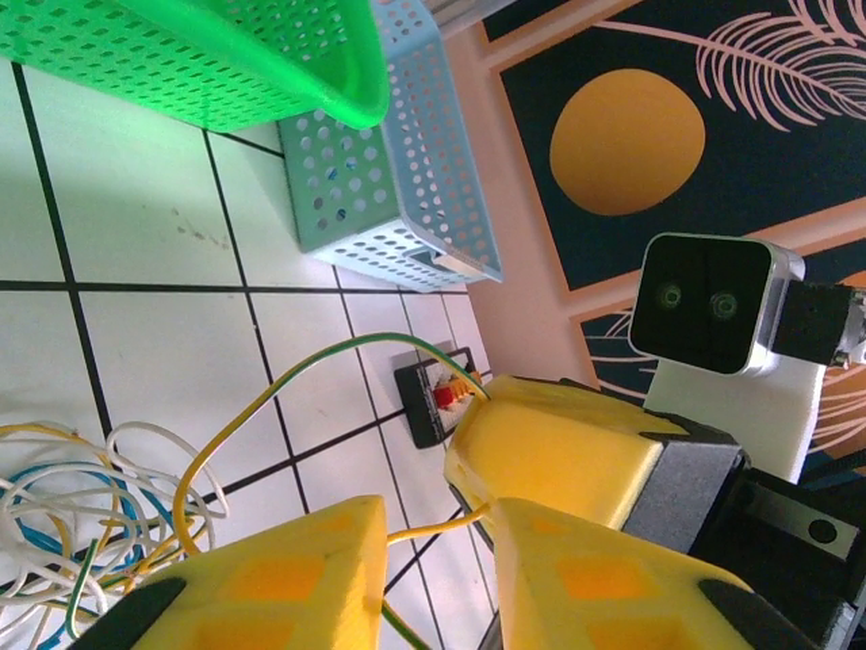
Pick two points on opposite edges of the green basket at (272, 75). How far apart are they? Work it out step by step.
True size ≈ 17.6 cm
Opposite edges: (33, 65), (384, 65)
Apparent size = 384 - 33 = 351 px
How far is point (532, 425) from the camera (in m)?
0.114
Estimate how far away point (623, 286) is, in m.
0.666
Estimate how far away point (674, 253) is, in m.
0.174
